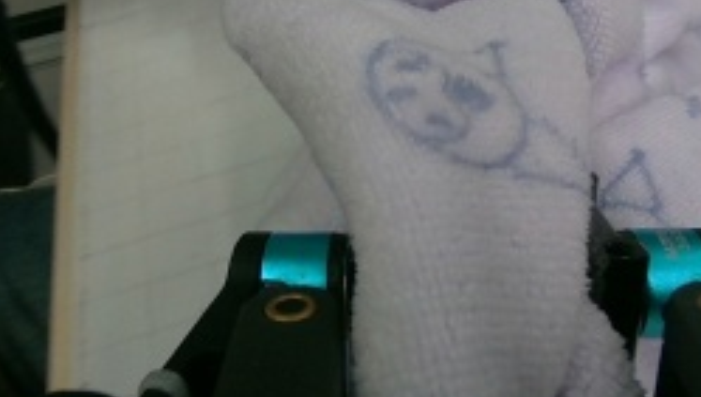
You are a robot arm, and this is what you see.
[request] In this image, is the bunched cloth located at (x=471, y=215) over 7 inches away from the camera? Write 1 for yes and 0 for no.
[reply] 0
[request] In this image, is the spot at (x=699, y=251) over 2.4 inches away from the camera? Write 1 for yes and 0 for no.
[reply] 1
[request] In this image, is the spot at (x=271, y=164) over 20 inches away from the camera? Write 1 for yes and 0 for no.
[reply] 0
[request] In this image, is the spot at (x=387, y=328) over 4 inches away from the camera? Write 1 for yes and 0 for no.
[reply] 0
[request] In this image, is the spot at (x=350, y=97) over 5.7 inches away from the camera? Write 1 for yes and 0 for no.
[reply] 0
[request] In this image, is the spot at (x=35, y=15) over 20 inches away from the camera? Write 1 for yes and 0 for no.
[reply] 1
